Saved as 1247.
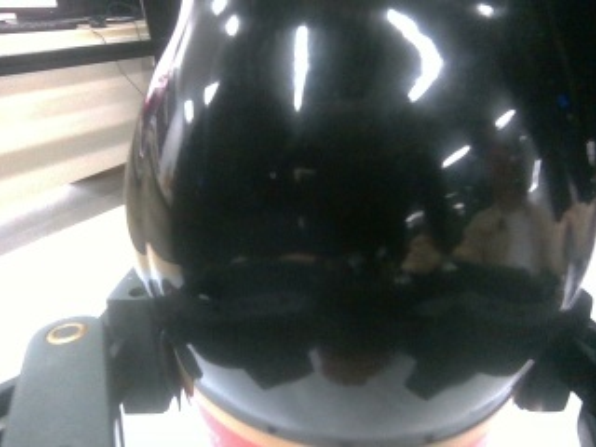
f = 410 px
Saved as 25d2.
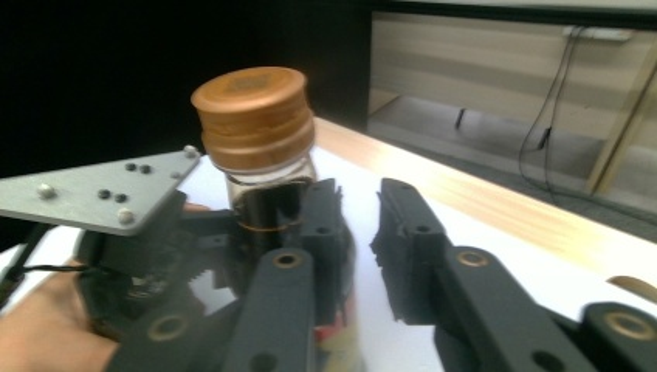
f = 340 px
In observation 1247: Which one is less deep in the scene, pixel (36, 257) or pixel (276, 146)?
pixel (276, 146)
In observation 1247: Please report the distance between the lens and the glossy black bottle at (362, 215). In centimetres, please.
5.3cm
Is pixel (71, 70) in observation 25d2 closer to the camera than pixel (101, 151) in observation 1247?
yes
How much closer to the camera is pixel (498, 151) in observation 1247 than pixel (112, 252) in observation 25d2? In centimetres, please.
10.2cm
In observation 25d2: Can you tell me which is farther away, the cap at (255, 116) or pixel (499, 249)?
pixel (499, 249)
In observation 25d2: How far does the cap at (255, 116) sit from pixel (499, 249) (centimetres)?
32.3cm
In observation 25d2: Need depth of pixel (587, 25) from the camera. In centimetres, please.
77.4cm
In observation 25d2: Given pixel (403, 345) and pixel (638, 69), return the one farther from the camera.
pixel (638, 69)
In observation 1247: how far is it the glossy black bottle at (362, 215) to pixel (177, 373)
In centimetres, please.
5.5cm
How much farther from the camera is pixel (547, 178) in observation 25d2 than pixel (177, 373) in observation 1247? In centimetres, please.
136.8cm
